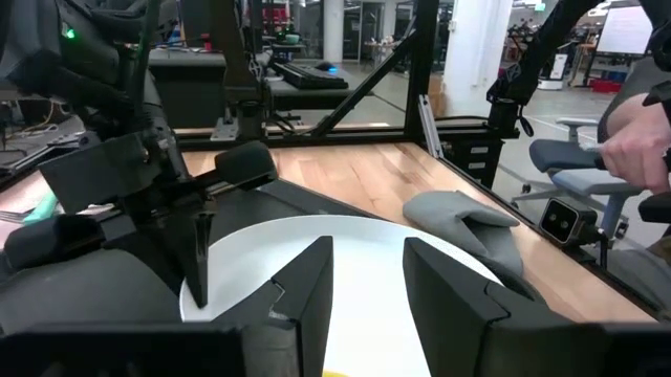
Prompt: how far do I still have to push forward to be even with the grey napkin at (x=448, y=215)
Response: 0.248 metres

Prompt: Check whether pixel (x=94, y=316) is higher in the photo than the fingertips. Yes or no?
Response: no

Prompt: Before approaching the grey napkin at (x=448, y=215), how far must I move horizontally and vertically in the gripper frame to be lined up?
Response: 0.110 metres right, then 0.097 metres down

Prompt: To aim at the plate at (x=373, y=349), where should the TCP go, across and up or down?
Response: 0.017 metres right, then 0.147 metres down

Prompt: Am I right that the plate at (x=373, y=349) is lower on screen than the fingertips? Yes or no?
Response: yes

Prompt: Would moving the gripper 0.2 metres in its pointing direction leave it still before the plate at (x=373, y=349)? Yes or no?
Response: no

